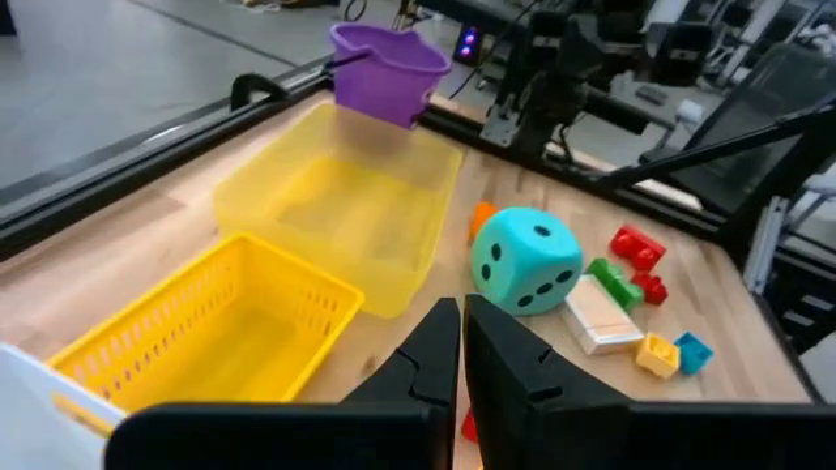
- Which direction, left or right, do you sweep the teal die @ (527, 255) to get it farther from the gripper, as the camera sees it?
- Right
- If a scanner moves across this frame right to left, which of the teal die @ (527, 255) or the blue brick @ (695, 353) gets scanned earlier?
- The blue brick
